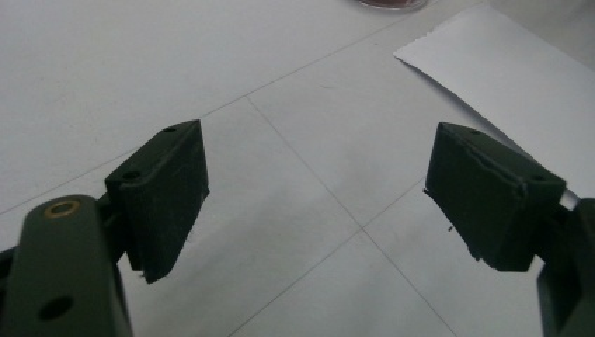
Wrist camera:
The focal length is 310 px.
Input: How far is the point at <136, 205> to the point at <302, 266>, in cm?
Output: Close to 7.4 cm.
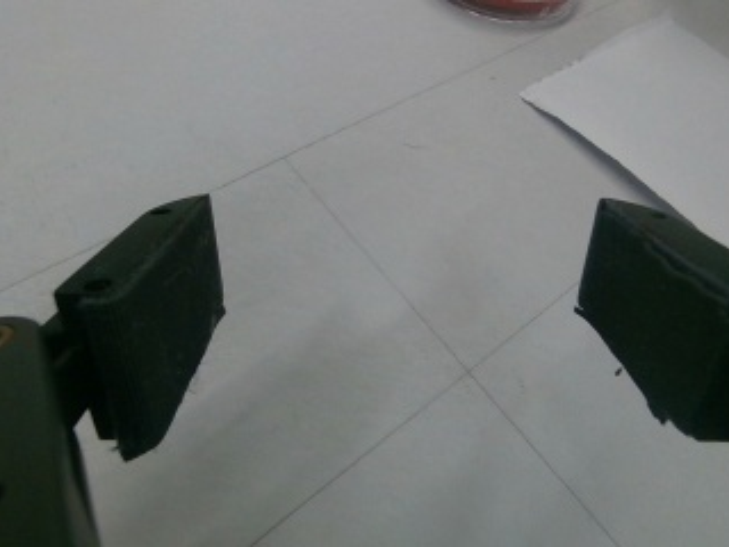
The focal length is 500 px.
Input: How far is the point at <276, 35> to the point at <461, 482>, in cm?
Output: Close to 17.7 cm.
